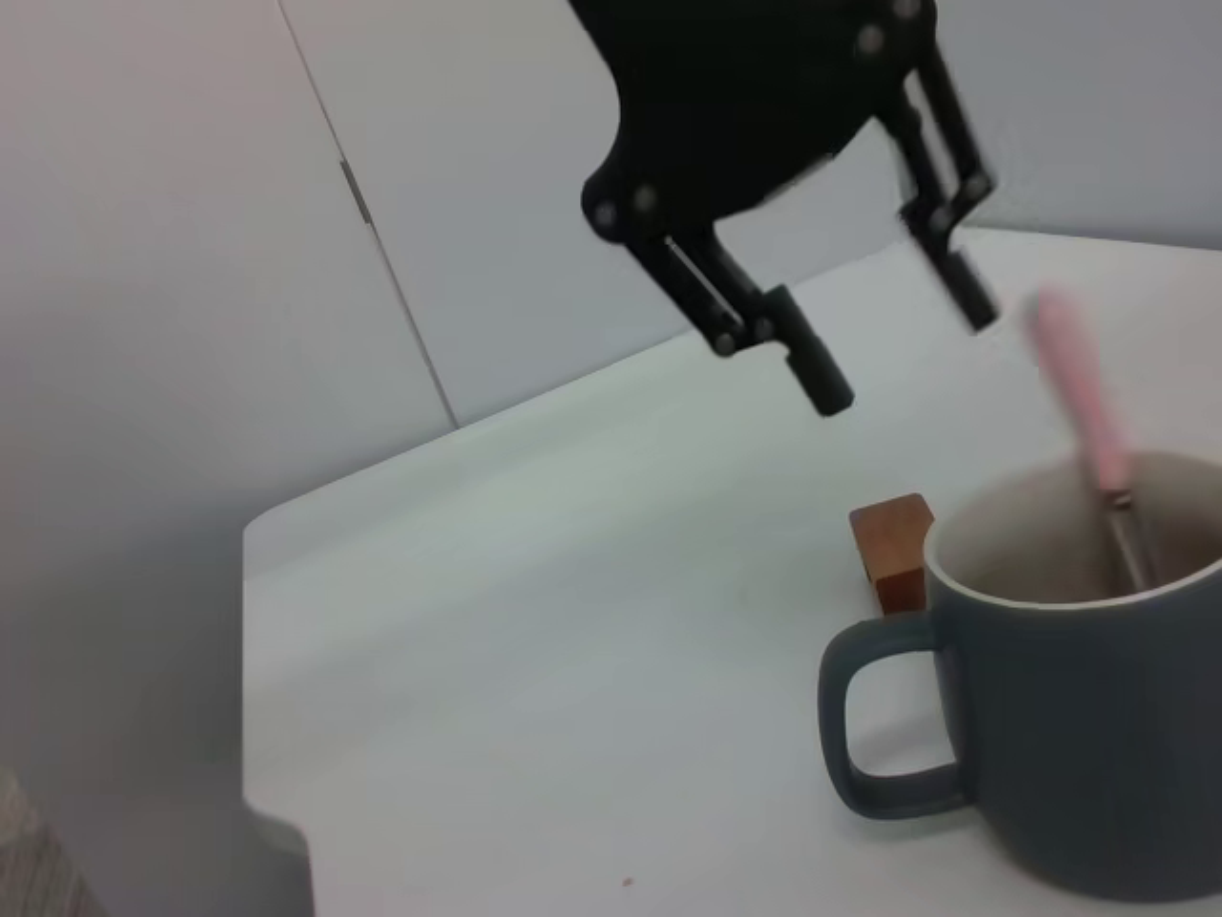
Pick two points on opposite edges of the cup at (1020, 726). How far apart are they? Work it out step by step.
True size ≈ 10.2 cm
Endpoints: (1020, 480), (1020, 860)
Apparent size = 860 - 480 = 380 px
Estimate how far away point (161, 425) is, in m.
0.81
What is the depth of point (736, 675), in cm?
44.2
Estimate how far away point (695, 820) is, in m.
0.37
